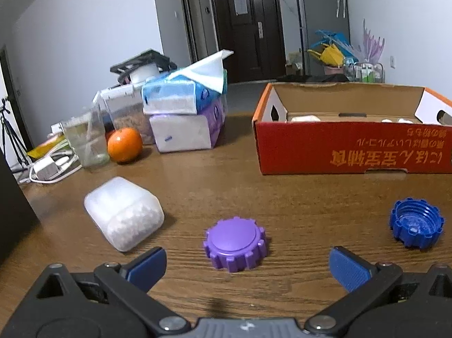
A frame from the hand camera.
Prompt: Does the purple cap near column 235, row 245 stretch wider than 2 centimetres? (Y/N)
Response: Y

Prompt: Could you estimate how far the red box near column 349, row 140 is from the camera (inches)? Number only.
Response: 10.7

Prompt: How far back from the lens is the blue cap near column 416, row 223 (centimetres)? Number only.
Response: 20.8

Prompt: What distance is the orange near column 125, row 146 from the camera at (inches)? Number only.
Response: 15.5

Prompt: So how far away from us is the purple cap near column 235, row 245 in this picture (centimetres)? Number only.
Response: 20.4

